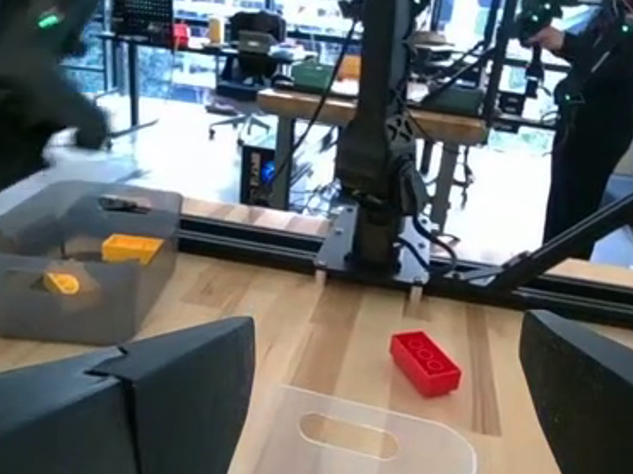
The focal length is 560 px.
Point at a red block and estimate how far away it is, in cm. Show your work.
Position in the image: (426, 365)
Endpoints: (396, 334), (449, 391)
Apparent size = √((449 − 396)² + (391 − 334)²) = 78 px
Real size ≈ 6.8 cm
Depth = focal length × real size / apparent size = 560 × 6.8 / 78 = 48.8 cm
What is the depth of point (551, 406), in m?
0.093
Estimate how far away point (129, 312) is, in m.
0.472
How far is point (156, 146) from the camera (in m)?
3.888
